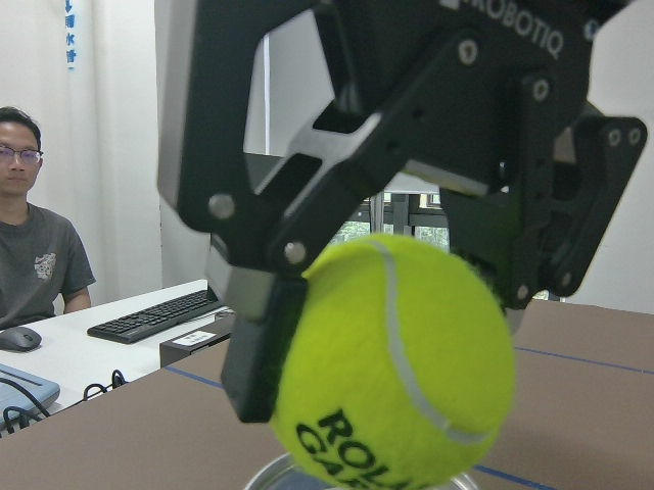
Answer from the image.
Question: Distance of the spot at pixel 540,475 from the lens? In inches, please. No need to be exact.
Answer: 20in, roughly.

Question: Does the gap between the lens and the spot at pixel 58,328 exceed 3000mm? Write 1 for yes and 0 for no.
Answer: 0

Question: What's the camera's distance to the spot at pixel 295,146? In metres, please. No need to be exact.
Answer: It's about 0.12m away.

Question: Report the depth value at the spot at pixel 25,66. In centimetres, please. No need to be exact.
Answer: 229cm or so.

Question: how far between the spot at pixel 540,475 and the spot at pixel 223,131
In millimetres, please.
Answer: My estimate is 541mm.

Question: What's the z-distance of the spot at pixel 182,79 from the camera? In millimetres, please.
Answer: The camera is 90mm from the spot at pixel 182,79.

